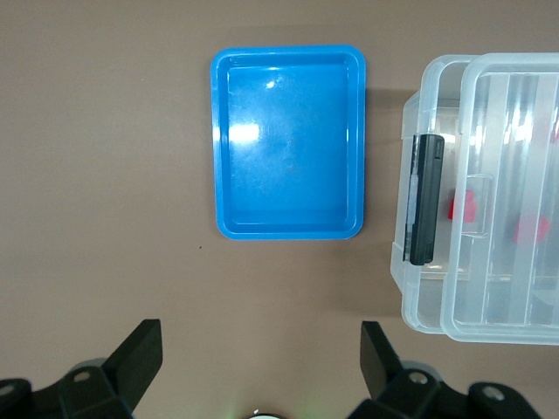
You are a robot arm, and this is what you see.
Input: For a two-finger grasp, how wide is the blue tray, in mm?
Output: About 263 millimetres.
Input: i need the depth for the blue tray
Report lengths in mm.
Output: About 604 millimetres.
